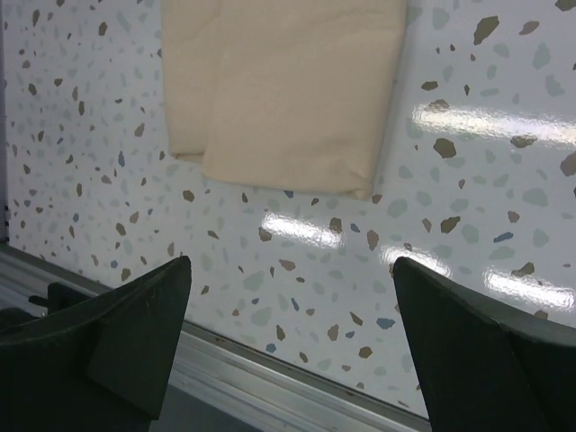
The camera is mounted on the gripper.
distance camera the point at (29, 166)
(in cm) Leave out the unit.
56.9
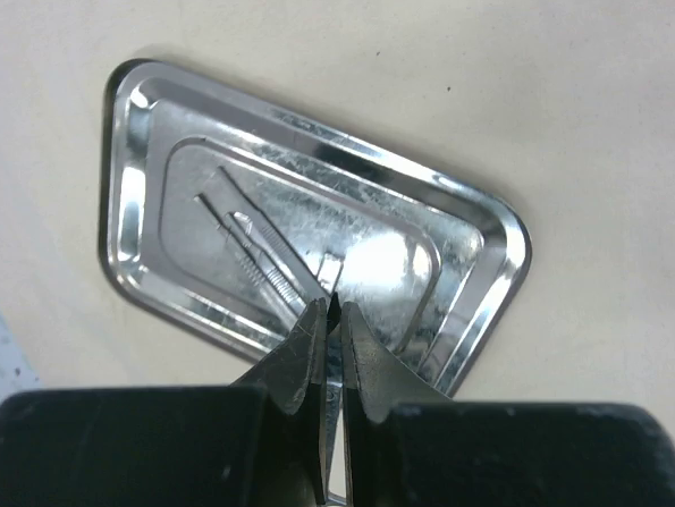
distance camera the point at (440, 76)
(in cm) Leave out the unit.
20.0
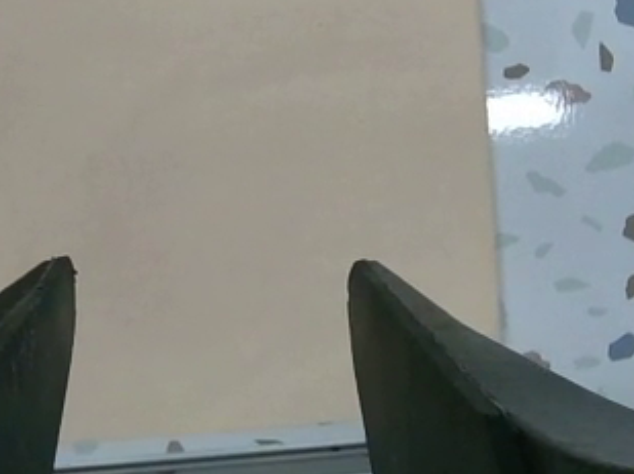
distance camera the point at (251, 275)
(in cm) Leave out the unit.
37.1
